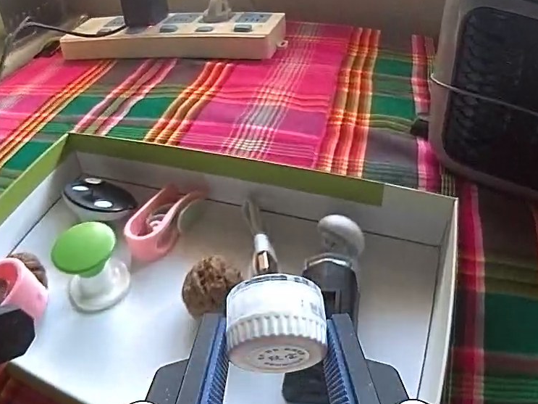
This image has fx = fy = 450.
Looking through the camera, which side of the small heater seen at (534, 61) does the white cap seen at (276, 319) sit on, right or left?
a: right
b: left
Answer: b: left
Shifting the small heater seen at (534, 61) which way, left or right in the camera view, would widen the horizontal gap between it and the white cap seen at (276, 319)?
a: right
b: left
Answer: a: right
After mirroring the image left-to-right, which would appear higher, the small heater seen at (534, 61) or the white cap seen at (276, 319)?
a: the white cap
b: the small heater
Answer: b: the small heater
